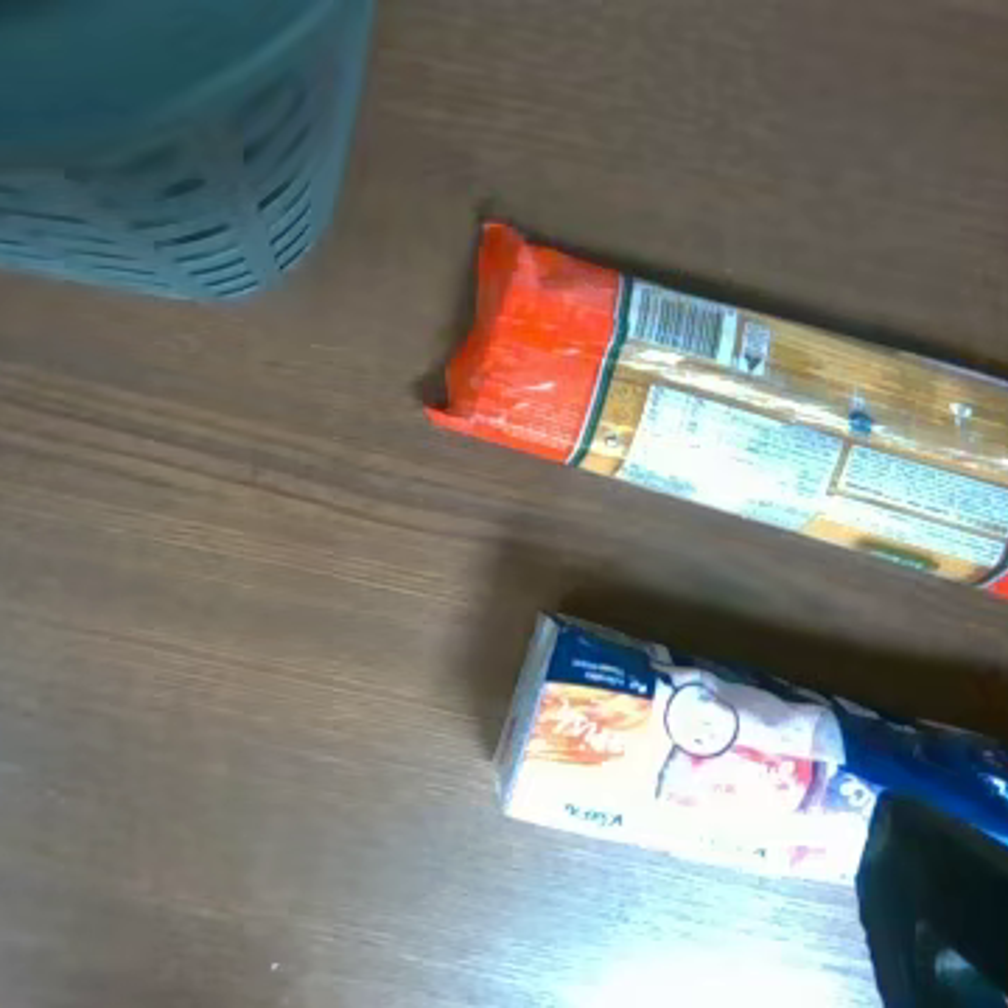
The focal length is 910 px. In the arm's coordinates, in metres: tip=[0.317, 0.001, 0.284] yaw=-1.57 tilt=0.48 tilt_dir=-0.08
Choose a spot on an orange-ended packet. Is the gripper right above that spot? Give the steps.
Orange-ended packet: pixel (754, 415)
Spot straight below the gripper: (391, 616)
Offset right in the image: about 0.143 m
Offset up in the image: about 0.082 m
Image right, in the arm's axes = (cos(yaw), sin(yaw)) = (cos(-1.57), sin(-1.57)) = (0.001, -1.000)
Image up, in the arm's axes = (-sin(yaw), cos(yaw)) = (1.000, 0.001)
Move = offset right * image right + offset up * image up = 0.143 * (0.001, -1.000) + 0.082 * (1.000, 0.001) = (0.082, -0.143) m
Goal = tip + move = (0.317, 0.001) + (0.082, -0.143) = (0.399, -0.142) m
Distance to move = sqrt(0.082^2 + (-0.143)^2) = 0.165 m
Lined up (within 0.02 m)? 0.165 >= 0.02, so no
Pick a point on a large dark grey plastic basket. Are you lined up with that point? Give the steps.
Large dark grey plastic basket: pixel (96, 141)
Spot straight below the gripper: (391, 616)
Offset right in the image: about -0.040 m
Offset up in the image: about 0.082 m
Image right, in the arm's axes = (cos(yaw), sin(yaw)) = (cos(-1.57), sin(-1.57)) = (0.001, -1.000)
Image up, in the arm's axes = (-sin(yaw), cos(yaw)) = (1.000, 0.001)
Move = offset right * image right + offset up * image up = -0.040 * (0.001, -1.000) + 0.082 * (1.000, 0.001) = (0.082, 0.040) m
Goal = tip + move = (0.317, 0.001) + (0.082, 0.040) = (0.399, 0.041) m
Distance to move = sqrt(0.082^2 + 0.040^2) = 0.091 m
Lined up (within 0.02 m)? 0.091 >= 0.02, so no
